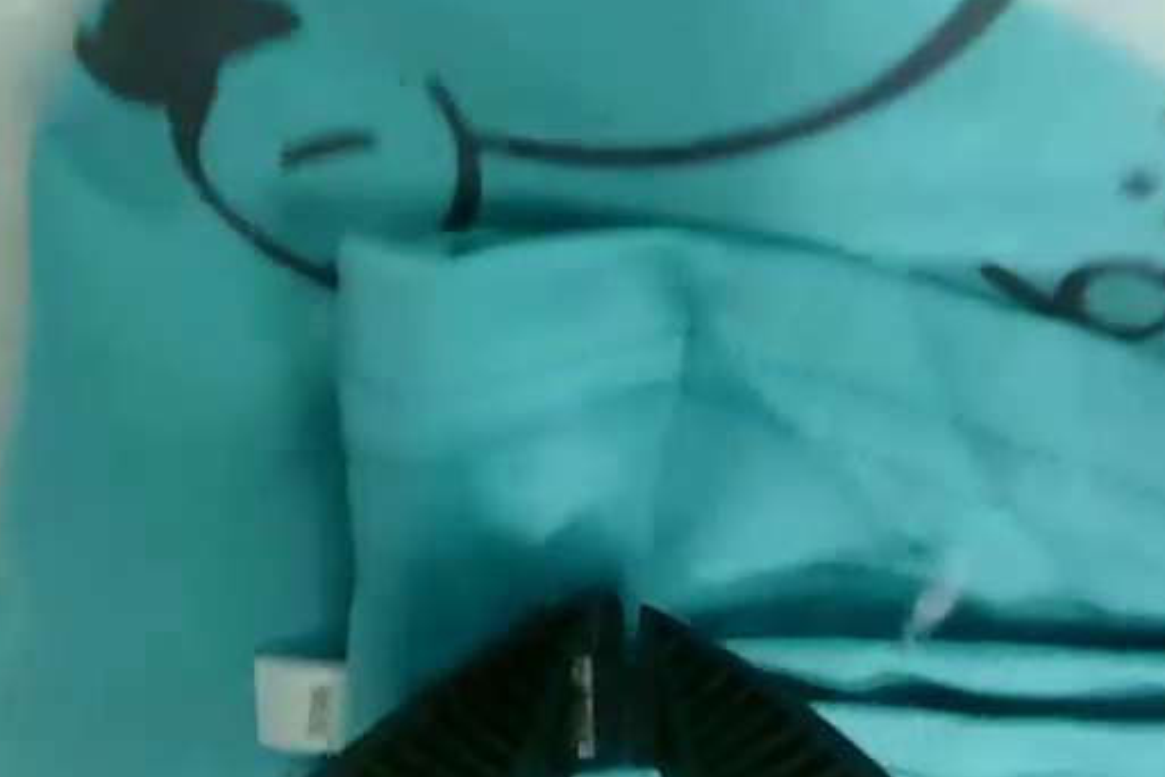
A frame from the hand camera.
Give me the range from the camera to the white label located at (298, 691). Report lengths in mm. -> The depth is 127 mm.
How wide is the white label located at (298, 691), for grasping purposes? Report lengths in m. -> It measures about 0.011 m.
